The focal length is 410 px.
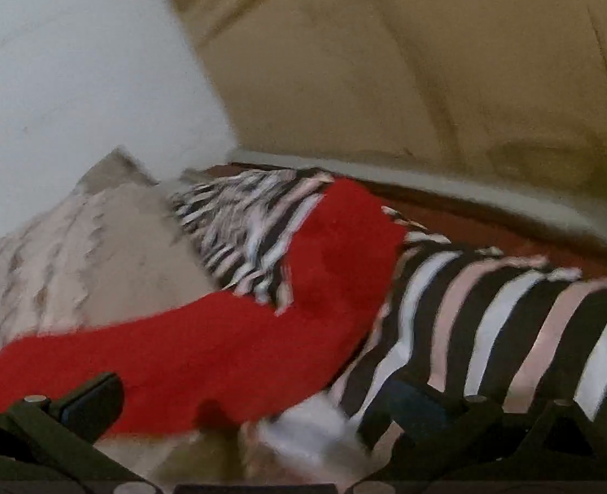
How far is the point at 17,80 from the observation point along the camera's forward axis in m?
0.99

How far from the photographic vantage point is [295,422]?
18.2 cm

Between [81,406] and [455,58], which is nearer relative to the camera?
[81,406]

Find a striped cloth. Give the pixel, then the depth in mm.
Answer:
(524, 315), 162 mm

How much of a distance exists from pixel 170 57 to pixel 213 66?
6.89 inches

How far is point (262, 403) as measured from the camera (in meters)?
0.19

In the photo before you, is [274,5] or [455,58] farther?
[274,5]

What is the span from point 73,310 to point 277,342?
212 mm

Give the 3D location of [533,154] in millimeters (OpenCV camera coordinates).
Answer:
(268, -109, 412)

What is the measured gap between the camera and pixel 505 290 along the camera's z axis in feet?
0.58

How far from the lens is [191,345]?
8.67 inches

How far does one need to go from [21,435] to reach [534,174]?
0.51 m

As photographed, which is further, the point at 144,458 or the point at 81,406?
the point at 144,458

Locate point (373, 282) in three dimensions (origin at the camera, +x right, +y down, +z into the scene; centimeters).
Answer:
(4.0, 2.0, 23.3)

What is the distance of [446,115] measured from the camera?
511 mm

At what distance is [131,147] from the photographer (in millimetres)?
1214

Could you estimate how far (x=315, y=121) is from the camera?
843 mm

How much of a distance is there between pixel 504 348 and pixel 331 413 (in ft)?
0.28
